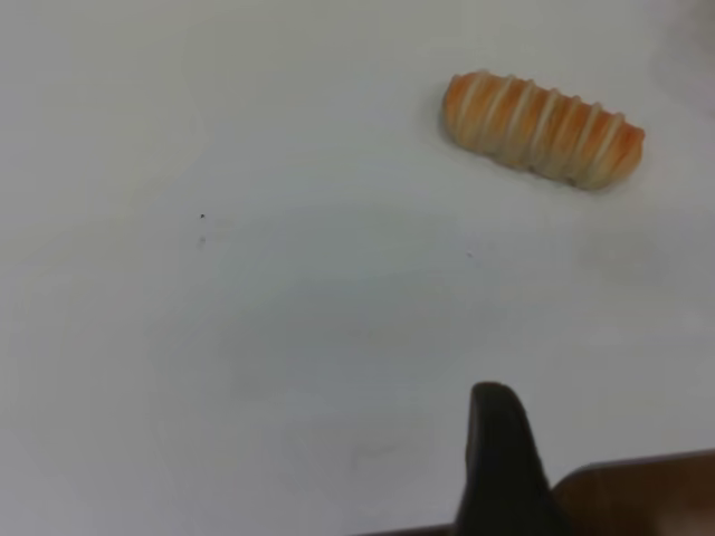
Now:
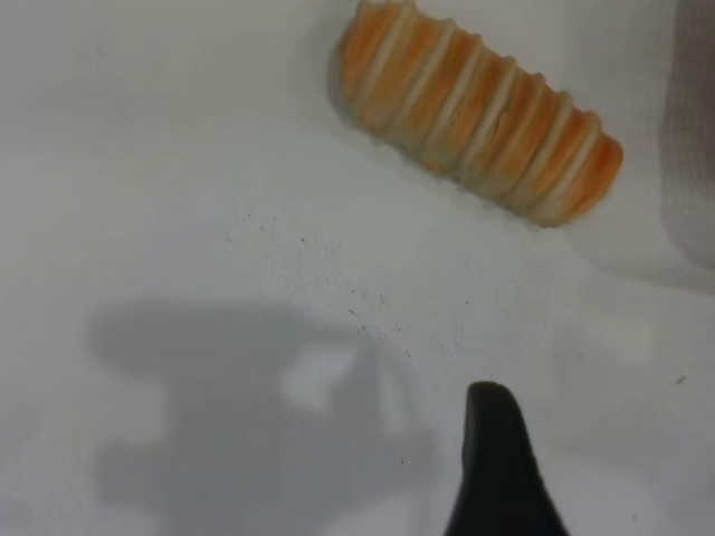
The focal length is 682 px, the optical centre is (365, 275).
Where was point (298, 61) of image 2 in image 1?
[420, 126]
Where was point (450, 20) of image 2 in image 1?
[511, 75]
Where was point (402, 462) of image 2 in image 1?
[527, 344]
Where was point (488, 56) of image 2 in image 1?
[537, 89]
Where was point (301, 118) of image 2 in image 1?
[425, 155]
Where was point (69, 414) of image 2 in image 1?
[303, 326]
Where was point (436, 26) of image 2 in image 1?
[501, 79]
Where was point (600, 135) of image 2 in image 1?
[623, 122]
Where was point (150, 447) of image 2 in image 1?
[354, 342]
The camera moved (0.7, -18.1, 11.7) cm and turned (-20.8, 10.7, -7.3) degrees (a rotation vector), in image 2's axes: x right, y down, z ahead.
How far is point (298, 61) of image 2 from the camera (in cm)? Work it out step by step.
Match in image 1: (420, 126)
Lens distortion: small
Corrected for the turn = (420, 126) rotated by (20.8, -10.7, 7.3) degrees = (329, -168)
Shift in y = -168 - 61 = -229 px
Pixels from centre = -168 - 275 = -443 px
Depth = (focal length * move down - pixels from centre * move ahead) / shift = (682 * (-18.1) - (-443) * 11.7) / (-229) = (-12344.2 - (-5183.1)) / (-229) = -7161.1 / (-229) = 31.3 cm
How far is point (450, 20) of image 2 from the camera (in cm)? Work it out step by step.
Match in image 1: (511, 75)
Lens distortion: small
Corrected for the turn = (511, 75) rotated by (20.8, -10.7, 7.3) degrees = (441, -213)
Shift in y = -213 - 20 = -233 px
Pixels from centre = -213 - 275 = -488 px
Depth = (focal length * move down - pixels from centre * move ahead) / shift = (682 * (-18.1) - (-488) * 11.7) / (-233) = (-12344.2 - (-5709.6)) / (-233) = -6634.6 / (-233) = 28.5 cm
